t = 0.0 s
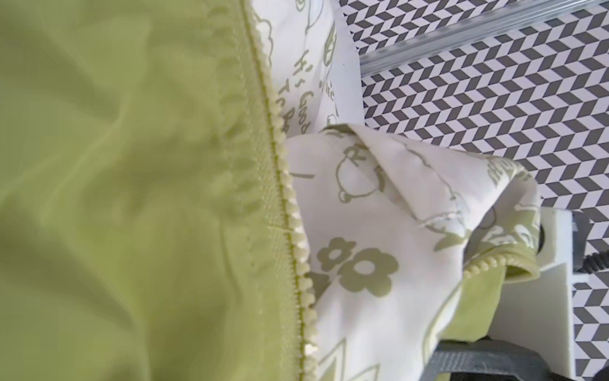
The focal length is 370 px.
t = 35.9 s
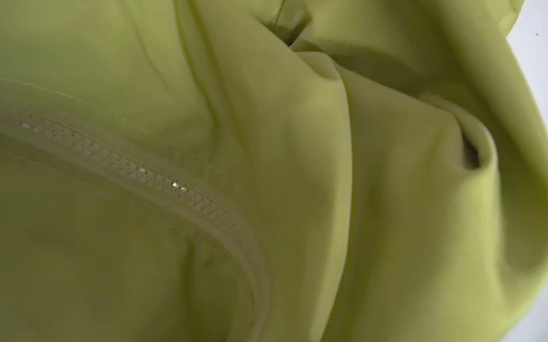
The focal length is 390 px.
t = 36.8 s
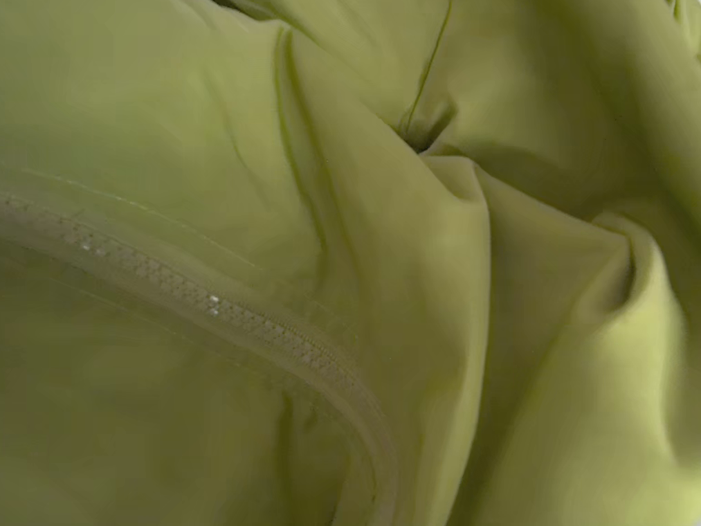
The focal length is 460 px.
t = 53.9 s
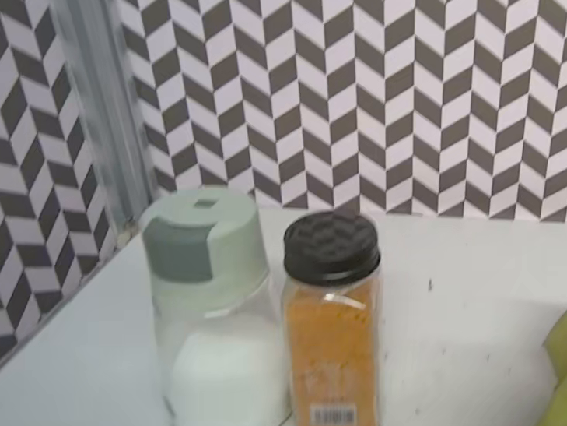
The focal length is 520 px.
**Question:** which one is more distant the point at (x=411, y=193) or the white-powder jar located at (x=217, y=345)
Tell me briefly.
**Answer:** Farther: the point at (x=411, y=193)

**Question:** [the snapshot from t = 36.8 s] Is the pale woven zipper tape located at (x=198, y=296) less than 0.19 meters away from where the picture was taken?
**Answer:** Yes.

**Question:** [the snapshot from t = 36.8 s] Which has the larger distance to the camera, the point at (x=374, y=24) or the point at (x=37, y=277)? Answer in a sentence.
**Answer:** I think the point at (x=374, y=24).

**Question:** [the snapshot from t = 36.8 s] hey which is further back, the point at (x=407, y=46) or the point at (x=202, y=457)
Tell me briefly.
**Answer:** The point at (x=407, y=46), I'd say.

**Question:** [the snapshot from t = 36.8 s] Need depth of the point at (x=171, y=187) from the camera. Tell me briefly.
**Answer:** About 0.128 meters.

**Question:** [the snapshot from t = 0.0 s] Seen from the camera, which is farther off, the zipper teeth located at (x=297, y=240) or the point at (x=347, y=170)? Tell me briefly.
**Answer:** the point at (x=347, y=170)

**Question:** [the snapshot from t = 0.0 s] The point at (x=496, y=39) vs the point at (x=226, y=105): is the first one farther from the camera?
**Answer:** Yes.

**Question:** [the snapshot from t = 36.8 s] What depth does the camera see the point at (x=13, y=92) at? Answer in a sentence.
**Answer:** It's roughly 0.110 meters from the lens.

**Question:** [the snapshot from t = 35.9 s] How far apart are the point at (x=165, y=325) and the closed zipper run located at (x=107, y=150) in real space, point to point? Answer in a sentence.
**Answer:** I'd say 0.060 meters.

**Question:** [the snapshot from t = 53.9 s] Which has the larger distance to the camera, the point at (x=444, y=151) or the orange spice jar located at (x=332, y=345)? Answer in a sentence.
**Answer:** The point at (x=444, y=151) is more distant.

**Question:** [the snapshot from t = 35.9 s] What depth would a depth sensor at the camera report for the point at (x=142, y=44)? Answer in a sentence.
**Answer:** I'd say 0.133 meters.

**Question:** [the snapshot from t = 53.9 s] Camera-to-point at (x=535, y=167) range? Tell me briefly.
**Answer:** About 0.440 meters from the camera.

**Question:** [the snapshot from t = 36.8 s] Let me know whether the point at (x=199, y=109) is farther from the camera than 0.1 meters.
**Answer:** Yes.

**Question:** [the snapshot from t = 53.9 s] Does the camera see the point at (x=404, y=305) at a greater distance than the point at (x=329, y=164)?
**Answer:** No.

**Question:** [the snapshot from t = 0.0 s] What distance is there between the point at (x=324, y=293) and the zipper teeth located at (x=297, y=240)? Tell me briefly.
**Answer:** roughly 0.021 meters

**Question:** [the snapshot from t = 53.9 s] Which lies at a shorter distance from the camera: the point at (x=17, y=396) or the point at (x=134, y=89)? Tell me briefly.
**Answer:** The point at (x=17, y=396), it seems.

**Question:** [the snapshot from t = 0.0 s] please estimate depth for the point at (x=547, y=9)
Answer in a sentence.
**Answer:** I'd estimate 0.762 meters.

